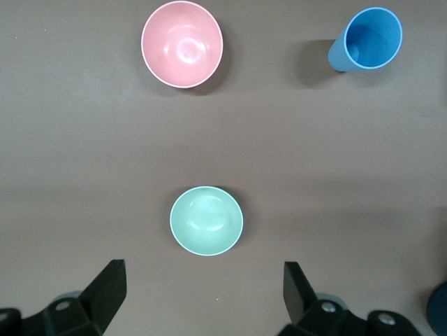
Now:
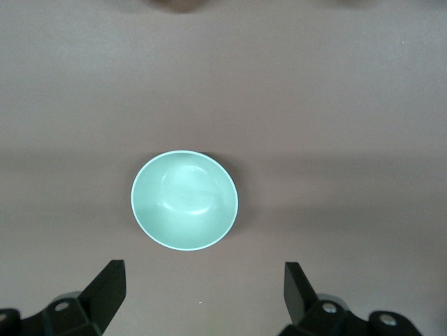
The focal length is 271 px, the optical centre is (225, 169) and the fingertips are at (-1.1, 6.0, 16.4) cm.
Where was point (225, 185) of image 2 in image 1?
[234, 209]
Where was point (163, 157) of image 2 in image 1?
[190, 191]
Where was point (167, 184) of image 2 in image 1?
[193, 209]
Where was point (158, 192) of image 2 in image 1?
[186, 214]
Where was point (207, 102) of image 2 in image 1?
[220, 152]
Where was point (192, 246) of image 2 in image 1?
[211, 252]
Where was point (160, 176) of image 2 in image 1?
[188, 204]
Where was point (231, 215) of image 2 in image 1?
[238, 229]
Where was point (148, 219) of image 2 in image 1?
[180, 233]
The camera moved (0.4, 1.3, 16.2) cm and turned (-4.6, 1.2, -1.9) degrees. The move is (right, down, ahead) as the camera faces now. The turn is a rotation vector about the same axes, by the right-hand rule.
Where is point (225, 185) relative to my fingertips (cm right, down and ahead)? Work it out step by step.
Match in image 1: (234, 209)
Lens distortion: small
Without the rotation = (234, 209) rotated by (4.6, -1.2, 1.9) degrees = (227, 187)
Disparity in x = 227 − 225 = 2 px, too small to triangulate
Depth by eye ≈ 36.5 cm
Right of the camera ≈ 0.1 cm
Down from the camera ≈ 2.3 cm
From the fingertips = (right, down, depth) − fingertips = (0.1, 2.3, 36.5) − (-1.1, 6.0, 16.4) = (1.2, -3.7, 20.1) cm
Would the fingertips close on that exact spot? no
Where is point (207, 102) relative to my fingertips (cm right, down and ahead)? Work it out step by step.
Match in image 1: (220, 152)
Lens distortion: small
Without the rotation = (220, 152) rotated by (4.6, -1.2, 1.9) degrees = (215, 130)
Disparity in y = 130 − 102 = 28 px
Pixels from centre = 130 − 169 = -39 px
Depth = (focal length × move down − pixels from centre × move ahead) / disparity = (271 × 1.3 − (-39) × 16.2) / 28 = (352.3 − (-631.8)) / 28 = 984.1 / 28 = 35.1 cm
Right of the camera = (x − centre x) × depth / focal length = (207 − 225) × 35.1 / 271 = -2.3 cm
Down from the camera = (y − centre y) × depth / focal length = (102 − 169) × 35.1 / 271 = -8.7 cm
From the fingertips = (right, down, depth) − fingertips = (-2.3, -8.7, 35.1) − (-1.1, 6.0, 16.4) = (-1.2, -14.7, 18.7) cm
Would the fingertips close on that exact spot? no
